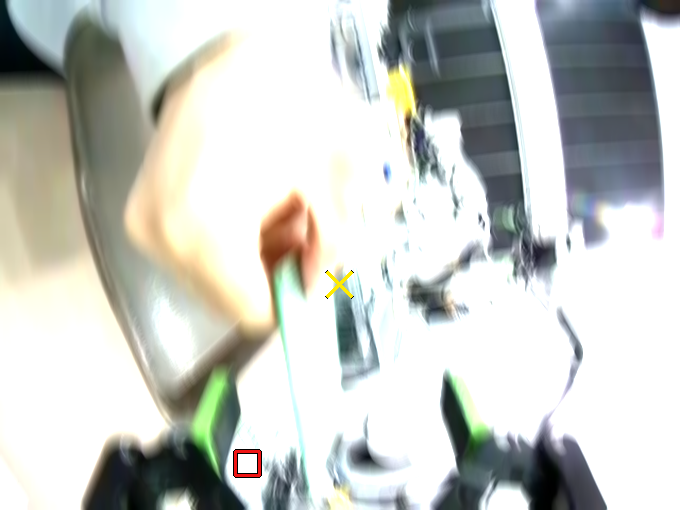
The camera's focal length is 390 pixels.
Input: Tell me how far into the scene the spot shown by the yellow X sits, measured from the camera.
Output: Approx. 6.7 feet.
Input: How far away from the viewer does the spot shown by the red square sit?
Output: Approx. 2.8 feet.
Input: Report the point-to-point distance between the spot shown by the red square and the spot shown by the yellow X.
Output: Approx. 4.2 feet.
